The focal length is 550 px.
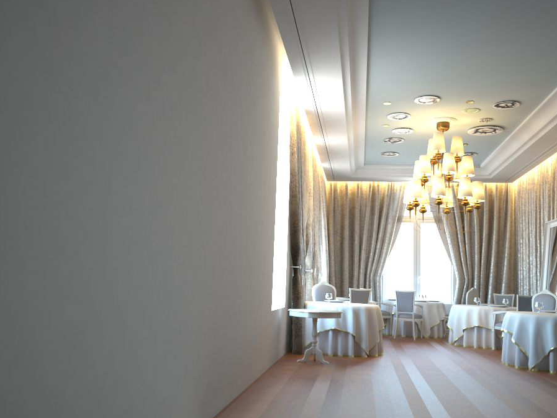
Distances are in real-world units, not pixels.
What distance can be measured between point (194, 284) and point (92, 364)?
1.56 metres

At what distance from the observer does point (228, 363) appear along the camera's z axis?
5121mm

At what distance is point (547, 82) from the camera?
27.5 ft

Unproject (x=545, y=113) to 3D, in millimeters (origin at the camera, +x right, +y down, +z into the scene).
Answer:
(4624, -1656, 9615)

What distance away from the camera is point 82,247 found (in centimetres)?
240

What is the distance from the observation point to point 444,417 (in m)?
4.98

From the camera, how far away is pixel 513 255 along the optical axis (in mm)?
14779

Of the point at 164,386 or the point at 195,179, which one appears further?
the point at 195,179

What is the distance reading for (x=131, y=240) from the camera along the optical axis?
9.55 feet

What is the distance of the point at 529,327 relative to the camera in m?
8.46

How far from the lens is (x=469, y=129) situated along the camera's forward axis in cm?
1098

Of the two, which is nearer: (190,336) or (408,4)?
(190,336)

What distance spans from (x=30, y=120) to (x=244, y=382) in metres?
4.50

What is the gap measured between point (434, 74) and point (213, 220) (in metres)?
5.13

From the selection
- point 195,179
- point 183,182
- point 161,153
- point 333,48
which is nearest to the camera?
point 161,153

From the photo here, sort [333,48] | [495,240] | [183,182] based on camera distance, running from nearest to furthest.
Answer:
[183,182], [333,48], [495,240]

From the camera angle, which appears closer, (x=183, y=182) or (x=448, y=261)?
(x=183, y=182)

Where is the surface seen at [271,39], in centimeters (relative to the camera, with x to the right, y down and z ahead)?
(-9, -221, 721)

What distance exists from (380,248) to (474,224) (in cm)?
258

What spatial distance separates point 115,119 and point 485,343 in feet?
33.9

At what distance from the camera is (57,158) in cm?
219

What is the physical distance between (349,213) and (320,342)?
694 cm

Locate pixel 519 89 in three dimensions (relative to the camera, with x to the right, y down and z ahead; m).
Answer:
(3.78, -1.88, 8.71)
